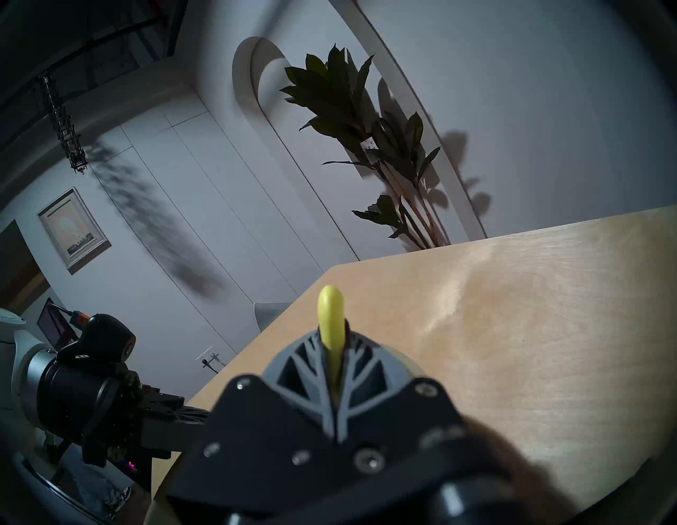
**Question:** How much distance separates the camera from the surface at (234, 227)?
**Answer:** Approximately 2.37 m.

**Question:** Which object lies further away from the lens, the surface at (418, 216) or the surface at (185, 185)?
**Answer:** The surface at (185, 185).

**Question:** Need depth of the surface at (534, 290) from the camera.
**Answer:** Approximately 0.24 m.

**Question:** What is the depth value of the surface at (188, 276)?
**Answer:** Approximately 2.13 m.

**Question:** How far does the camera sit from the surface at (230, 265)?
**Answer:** Approximately 2.32 m.

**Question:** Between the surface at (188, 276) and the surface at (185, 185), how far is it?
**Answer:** Approximately 0.81 m.

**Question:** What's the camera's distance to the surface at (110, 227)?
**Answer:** Approximately 1.83 m.

